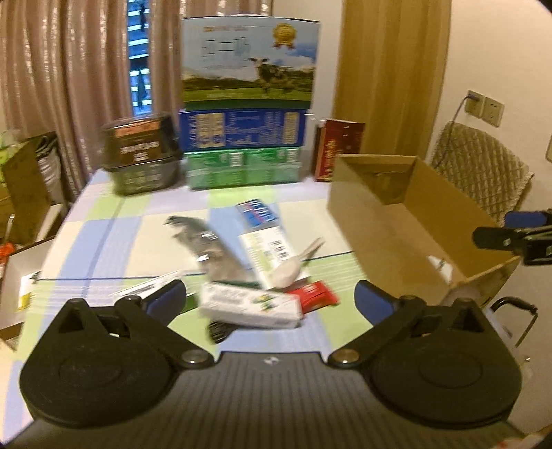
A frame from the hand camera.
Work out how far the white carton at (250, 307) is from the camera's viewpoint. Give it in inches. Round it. It's roughly 12 inches from the lens.
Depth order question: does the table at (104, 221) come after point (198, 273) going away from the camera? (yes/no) Yes.
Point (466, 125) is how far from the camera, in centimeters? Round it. 71 centimeters, roughly.
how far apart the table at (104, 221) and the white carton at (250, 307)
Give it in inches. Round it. Close to 15 inches.
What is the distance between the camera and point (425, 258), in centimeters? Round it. I'd say 25 centimeters.
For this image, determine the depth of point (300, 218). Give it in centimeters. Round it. Its depth is about 52 centimeters.
